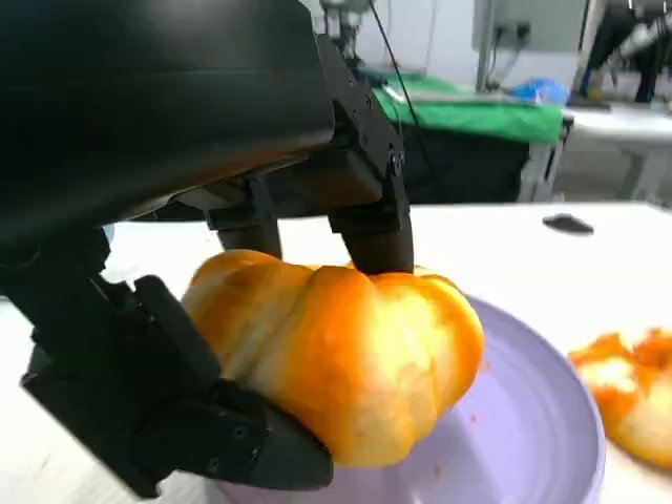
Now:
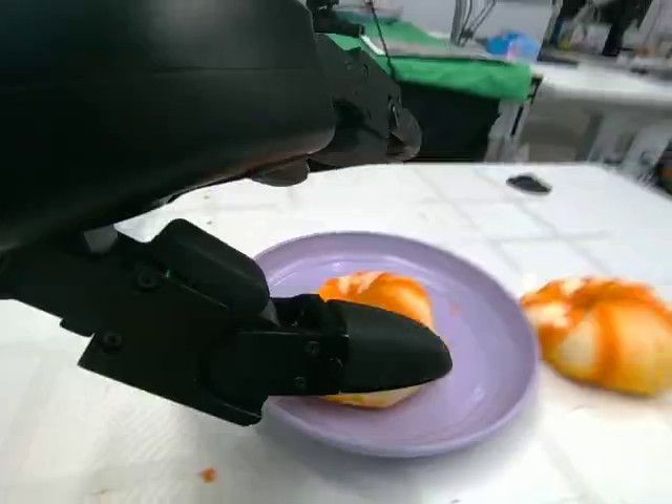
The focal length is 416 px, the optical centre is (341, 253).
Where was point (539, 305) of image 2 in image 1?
[593, 363]
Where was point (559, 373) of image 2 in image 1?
[630, 455]
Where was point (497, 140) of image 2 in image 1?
[529, 182]
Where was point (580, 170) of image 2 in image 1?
[626, 209]
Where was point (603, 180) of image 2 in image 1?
[654, 218]
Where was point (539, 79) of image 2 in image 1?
[570, 121]
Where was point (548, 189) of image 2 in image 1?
[589, 230]
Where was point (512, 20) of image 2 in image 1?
[539, 69]
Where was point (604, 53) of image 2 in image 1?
[637, 99]
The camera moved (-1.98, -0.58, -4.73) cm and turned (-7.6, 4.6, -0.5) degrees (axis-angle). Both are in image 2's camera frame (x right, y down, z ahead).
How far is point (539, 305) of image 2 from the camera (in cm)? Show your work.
In image 1: (593, 363)
Lens distortion: small
Without the rotation = (593, 363) rotated by (7.6, -4.6, 0.5) degrees = (543, 304)
Disparity in x = 543 − 539 = 4 px, too small to triangulate
Estimated depth ≈ 28.6 cm
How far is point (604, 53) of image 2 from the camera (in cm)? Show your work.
In image 1: (637, 99)
Lens distortion: small
Without the rotation = (637, 99) rotated by (7.6, -4.6, 0.5) degrees = (606, 46)
Disparity in y = 46 − 53 = -7 px, too small to triangulate
Estimated depth ≈ 246.3 cm
